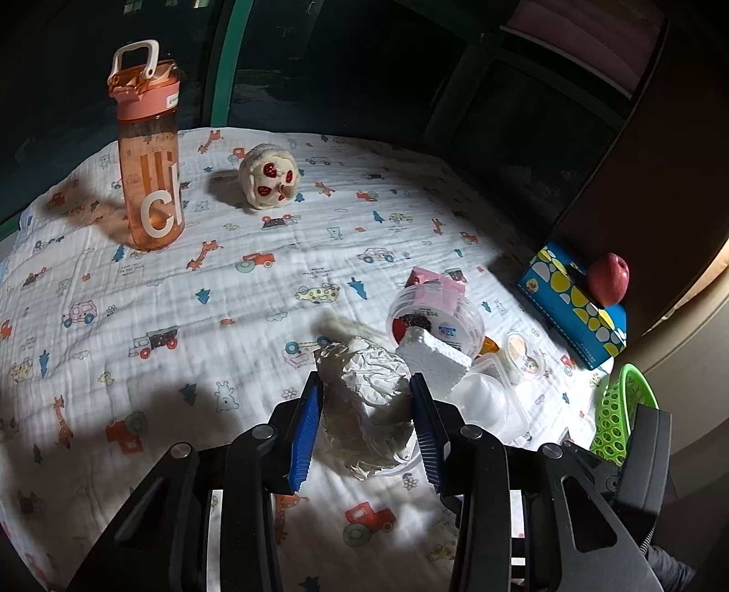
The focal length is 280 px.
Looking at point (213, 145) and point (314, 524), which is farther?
point (213, 145)

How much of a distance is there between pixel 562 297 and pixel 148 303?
55.1 cm

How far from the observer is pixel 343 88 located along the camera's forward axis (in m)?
0.465

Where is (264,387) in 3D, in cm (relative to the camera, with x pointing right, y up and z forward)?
(-8.3, -6.5, 21.7)

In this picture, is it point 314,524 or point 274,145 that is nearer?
point 314,524

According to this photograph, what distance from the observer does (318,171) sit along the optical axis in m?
0.474

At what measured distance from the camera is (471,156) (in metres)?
0.691

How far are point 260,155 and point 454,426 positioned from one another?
1.181 ft

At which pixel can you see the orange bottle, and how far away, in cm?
[148,154], 17.8 cm

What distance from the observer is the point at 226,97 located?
0.341 m

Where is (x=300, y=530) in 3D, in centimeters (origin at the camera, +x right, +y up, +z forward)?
(-4.7, -16.1, 15.4)

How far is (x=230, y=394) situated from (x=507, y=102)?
2.869ft

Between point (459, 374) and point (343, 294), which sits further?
point (343, 294)

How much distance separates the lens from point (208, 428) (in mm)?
179

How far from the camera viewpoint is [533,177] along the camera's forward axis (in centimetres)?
57.0

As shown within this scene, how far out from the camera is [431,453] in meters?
0.079

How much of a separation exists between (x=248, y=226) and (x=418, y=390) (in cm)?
31.1

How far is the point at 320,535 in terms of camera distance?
0.510 feet
